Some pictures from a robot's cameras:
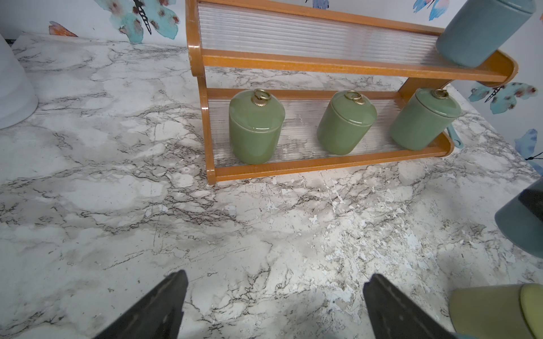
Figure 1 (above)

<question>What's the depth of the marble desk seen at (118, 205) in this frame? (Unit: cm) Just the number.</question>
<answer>24.5</answer>
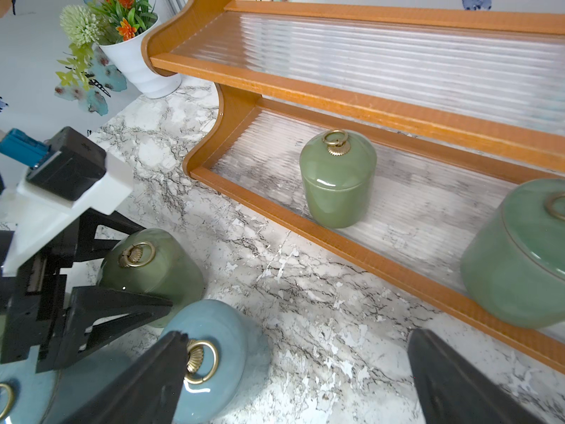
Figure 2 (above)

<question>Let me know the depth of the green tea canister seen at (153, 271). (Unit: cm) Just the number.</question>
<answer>21.7</answer>
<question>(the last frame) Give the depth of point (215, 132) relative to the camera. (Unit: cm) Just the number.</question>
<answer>37.4</answer>
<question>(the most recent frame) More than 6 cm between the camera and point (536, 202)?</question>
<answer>yes</answer>
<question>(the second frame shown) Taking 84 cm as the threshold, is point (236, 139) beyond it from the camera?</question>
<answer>no</answer>
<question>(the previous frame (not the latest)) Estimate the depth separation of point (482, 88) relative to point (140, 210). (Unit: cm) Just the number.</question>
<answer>35.0</answer>
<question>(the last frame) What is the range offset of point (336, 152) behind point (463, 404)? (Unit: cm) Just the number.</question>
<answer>15.1</answer>
